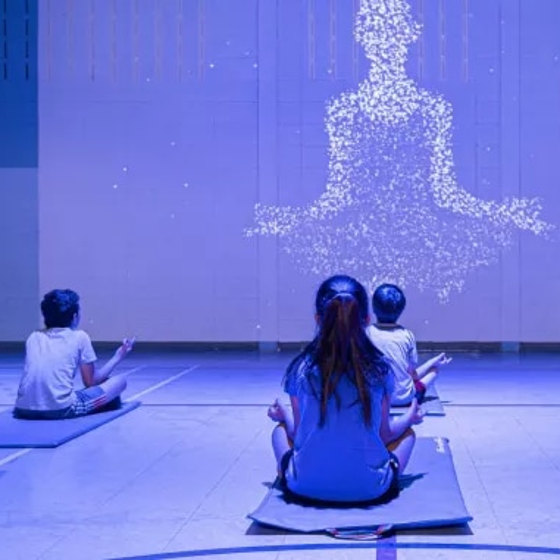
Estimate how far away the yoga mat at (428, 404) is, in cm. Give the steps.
Edge pixels: (391, 410), (445, 410)
True size ≈ 34.8 cm
Size in pixels = 445 − 391 = 54 px
Focal length ≈ 990 px
Distance = focal length × true size ÷ size in pixels = 990 × 34.8 ÷ 54 = 638.0 cm
